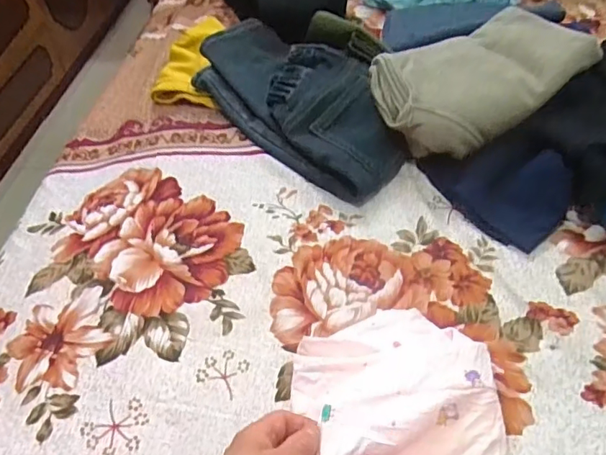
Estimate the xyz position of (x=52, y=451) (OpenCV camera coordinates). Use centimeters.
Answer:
(-22.8, 20.3, 48.9)

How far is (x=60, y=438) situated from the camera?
49.8 cm

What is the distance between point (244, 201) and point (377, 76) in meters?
0.238

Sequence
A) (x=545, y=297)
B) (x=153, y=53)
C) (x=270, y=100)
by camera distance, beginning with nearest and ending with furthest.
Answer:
1. (x=545, y=297)
2. (x=270, y=100)
3. (x=153, y=53)

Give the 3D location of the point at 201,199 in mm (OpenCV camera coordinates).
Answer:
(-130, -36, 689)

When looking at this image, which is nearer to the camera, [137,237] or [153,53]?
[137,237]

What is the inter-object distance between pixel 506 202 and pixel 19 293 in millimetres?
585

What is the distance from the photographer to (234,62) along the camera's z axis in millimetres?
834

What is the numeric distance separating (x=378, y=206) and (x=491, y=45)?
0.940 ft

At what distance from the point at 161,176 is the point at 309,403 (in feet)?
1.262

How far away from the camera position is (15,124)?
1511 millimetres

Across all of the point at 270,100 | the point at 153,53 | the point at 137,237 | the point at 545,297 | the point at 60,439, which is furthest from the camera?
the point at 153,53

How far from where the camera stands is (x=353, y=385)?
477mm

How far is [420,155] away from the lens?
697 mm

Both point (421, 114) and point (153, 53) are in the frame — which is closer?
point (421, 114)

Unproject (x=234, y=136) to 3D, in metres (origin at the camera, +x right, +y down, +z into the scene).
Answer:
(-0.097, -0.129, 0.765)

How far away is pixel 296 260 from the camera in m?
0.613

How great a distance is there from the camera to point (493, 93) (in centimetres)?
67.2

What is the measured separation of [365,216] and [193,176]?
0.773ft

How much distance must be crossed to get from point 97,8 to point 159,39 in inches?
40.75

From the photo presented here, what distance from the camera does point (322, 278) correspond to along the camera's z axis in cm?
59.2

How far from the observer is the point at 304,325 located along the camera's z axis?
0.557 meters

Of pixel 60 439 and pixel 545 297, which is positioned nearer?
pixel 60 439
